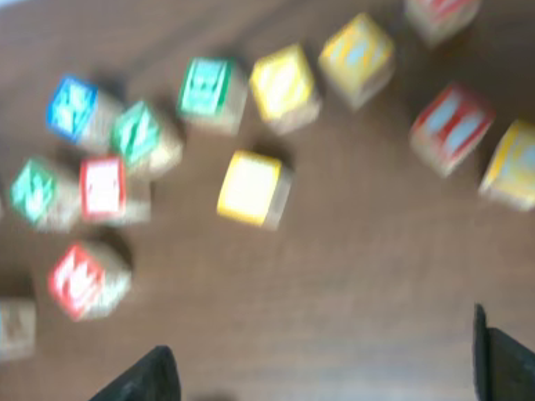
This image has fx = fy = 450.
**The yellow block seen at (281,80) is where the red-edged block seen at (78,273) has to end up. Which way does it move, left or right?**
Right

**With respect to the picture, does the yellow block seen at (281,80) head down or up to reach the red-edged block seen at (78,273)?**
Down

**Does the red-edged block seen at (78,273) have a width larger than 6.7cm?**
Nope

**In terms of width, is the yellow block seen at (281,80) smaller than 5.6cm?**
Yep

